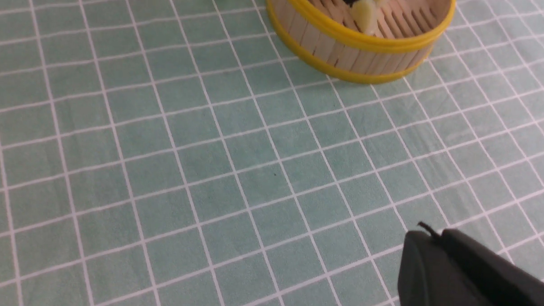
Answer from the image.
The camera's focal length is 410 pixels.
between the surface at (24, 221) and the surface at (273, 173) which is further from camera
Answer in a sentence. Answer: The surface at (273, 173), it's more distant.
Judging from the image, how far is the surface at (53, 215) from the surface at (273, 173)? Tell me briefly. Answer: Around 0.201 m.
What's the depth of the surface at (53, 215) in this frame? Answer in a sentence. Answer: The surface at (53, 215) sits about 0.351 m away.
Where along the depth axis is the surface at (193, 37), counting from the camera? Tell me briefly. Answer: 0.477 m from the camera.
From this vantage point, how far off is the surface at (150, 284)? Tell me briefly. Answer: Close to 0.340 m.
